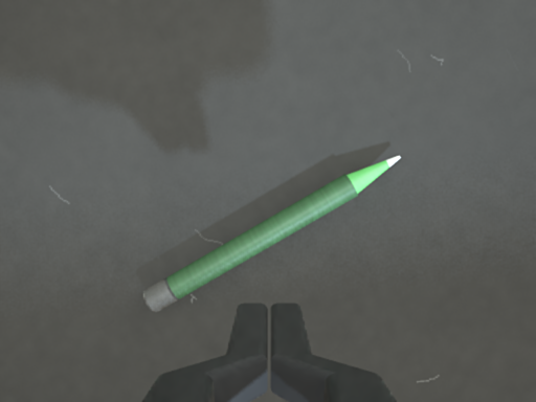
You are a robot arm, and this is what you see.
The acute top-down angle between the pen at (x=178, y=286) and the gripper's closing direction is 30 deg.
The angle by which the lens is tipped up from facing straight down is 6 deg.
